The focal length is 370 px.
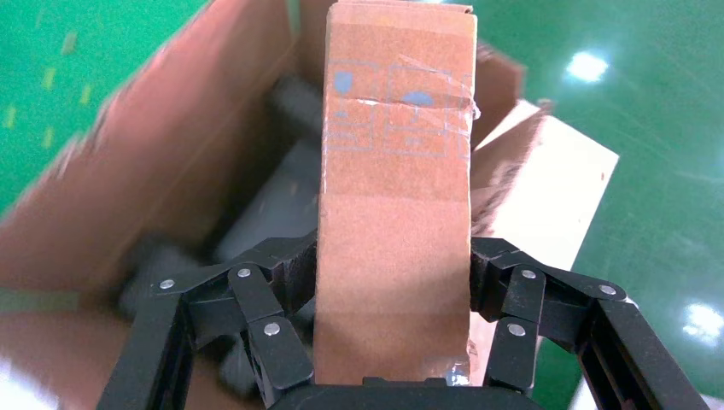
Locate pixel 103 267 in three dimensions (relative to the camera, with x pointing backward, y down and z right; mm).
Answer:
(-401, 64, -283)

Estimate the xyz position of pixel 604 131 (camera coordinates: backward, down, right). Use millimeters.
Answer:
(-571, -121, 371)

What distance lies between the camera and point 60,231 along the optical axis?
328 millimetres

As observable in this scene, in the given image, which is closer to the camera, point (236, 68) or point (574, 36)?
point (236, 68)

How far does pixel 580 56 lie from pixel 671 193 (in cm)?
25.3

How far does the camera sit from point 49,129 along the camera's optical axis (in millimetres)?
491

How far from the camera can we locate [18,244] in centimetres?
30.1

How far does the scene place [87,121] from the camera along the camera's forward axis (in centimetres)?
49.7

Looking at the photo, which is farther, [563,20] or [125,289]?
[563,20]

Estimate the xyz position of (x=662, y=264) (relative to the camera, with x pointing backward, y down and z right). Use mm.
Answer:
(-544, 82, 440)

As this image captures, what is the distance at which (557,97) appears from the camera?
0.574m

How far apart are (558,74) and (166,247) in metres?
0.611

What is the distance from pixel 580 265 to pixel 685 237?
17.1 centimetres

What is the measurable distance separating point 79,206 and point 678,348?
75.5 cm

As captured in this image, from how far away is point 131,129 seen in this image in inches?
13.33

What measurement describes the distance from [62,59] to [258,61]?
0.293 meters

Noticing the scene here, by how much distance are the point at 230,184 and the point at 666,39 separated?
736mm

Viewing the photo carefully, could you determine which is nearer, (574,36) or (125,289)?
(125,289)

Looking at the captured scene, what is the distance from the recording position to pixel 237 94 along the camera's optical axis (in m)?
0.452

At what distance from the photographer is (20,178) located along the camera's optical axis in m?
0.474

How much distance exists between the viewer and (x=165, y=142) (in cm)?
38.5
